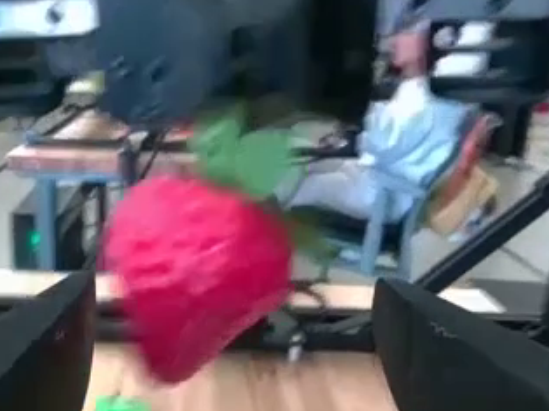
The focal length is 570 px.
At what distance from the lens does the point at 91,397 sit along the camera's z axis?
52.5cm

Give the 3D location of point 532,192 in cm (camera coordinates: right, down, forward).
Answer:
(27.0, -1.4, 64.9)

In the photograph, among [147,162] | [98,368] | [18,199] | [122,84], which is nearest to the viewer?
[122,84]

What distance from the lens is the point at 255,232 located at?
9.0 cm

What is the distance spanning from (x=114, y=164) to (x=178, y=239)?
62.05 inches

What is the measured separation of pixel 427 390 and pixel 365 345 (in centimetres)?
59.7

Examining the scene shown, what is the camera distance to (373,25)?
147 millimetres

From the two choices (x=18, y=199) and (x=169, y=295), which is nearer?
(x=169, y=295)

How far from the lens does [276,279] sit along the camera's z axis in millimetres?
92

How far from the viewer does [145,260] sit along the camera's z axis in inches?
3.44

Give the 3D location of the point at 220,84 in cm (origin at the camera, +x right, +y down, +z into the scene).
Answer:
(-1.0, -2.1, 10.0)

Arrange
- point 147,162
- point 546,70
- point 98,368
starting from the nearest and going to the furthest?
1. point 546,70
2. point 98,368
3. point 147,162

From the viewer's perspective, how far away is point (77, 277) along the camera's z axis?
0.101 m

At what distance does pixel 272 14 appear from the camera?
4.00 inches

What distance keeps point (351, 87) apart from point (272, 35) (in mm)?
55

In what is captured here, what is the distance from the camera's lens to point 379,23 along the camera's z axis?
0.147 m

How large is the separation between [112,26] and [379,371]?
56.5 cm

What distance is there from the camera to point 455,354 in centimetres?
8.4

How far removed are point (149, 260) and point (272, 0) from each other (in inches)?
2.10

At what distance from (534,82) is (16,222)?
86.09 inches

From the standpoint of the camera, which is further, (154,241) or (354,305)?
(354,305)

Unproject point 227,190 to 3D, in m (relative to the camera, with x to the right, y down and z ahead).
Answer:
(-0.008, -0.002, 0.093)
